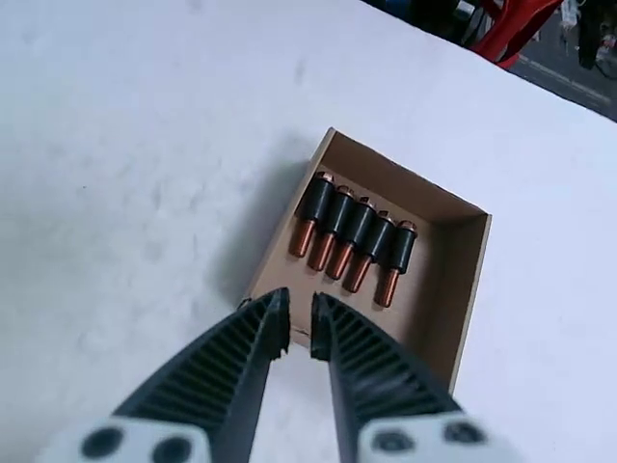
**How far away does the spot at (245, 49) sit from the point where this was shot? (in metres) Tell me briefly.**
Close to 0.391 m.

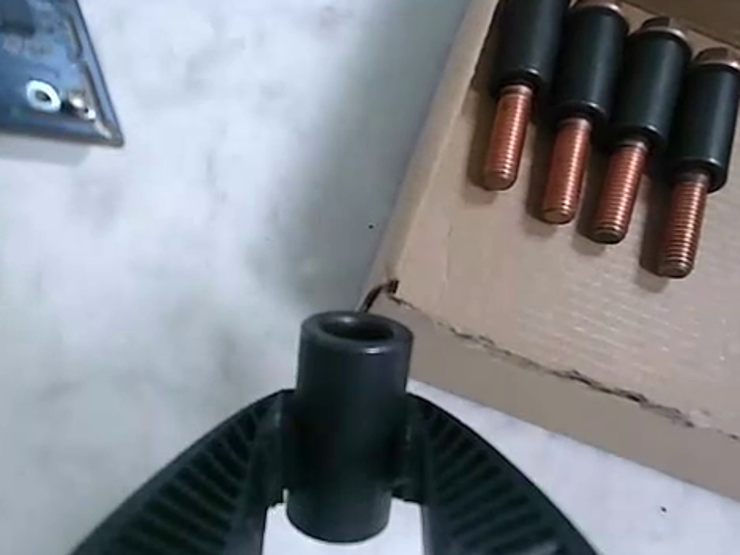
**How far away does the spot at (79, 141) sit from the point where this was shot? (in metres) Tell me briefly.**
Close to 0.192 m.

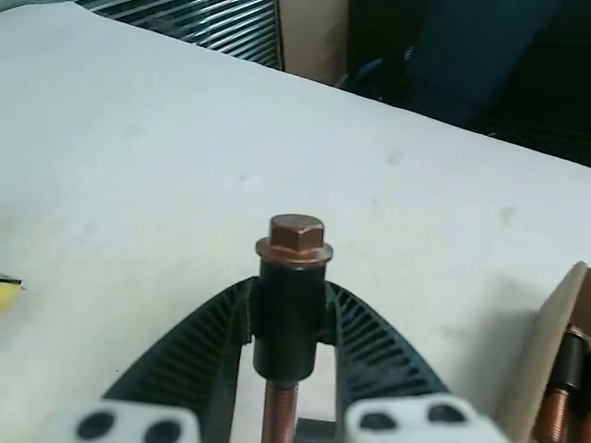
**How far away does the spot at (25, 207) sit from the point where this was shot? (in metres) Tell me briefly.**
Close to 0.332 m.

